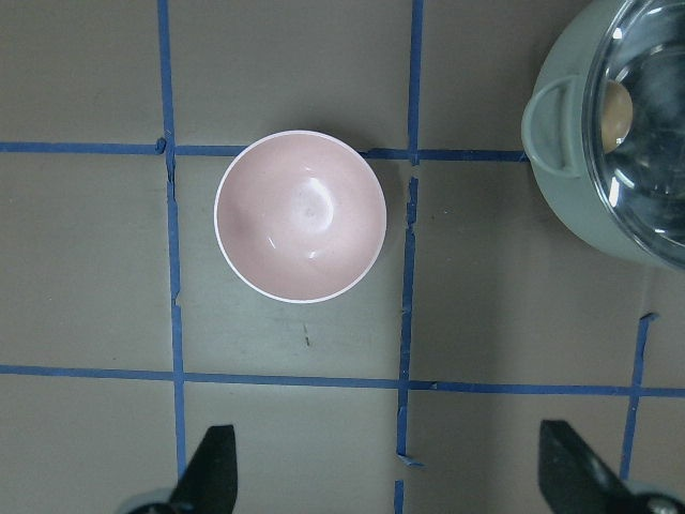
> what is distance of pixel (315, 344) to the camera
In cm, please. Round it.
about 52 cm
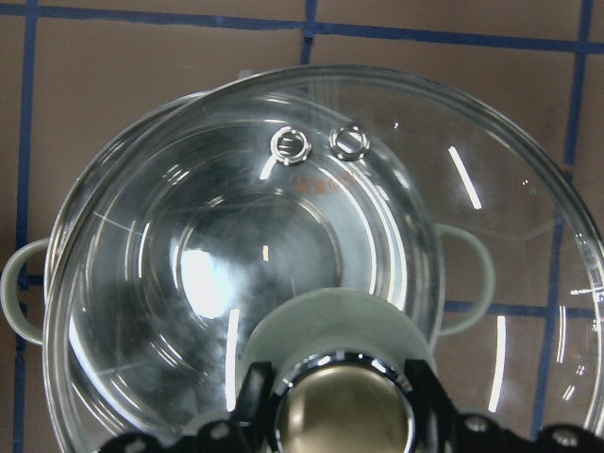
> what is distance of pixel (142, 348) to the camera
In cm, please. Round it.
about 23 cm
